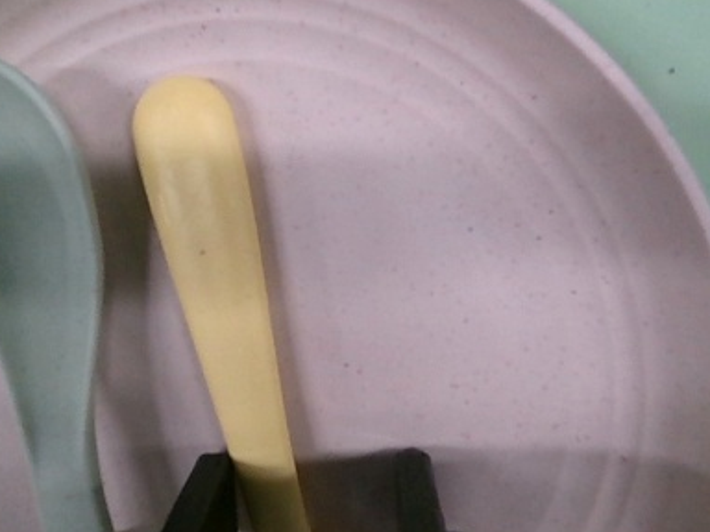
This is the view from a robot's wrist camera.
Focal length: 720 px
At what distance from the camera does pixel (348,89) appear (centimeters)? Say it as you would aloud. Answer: Fifteen centimetres
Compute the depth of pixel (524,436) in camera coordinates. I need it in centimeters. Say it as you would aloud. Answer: Sixteen centimetres
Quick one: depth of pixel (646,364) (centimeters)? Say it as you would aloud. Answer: Fifteen centimetres
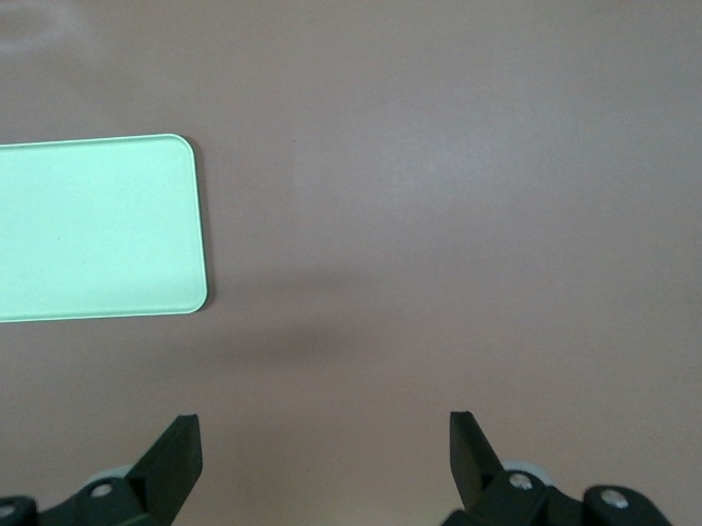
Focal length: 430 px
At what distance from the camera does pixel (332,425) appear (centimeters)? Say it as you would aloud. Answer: Sixty-six centimetres
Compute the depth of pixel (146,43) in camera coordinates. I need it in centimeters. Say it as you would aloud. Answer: Sixty centimetres
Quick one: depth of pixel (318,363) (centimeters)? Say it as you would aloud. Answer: Sixty-five centimetres
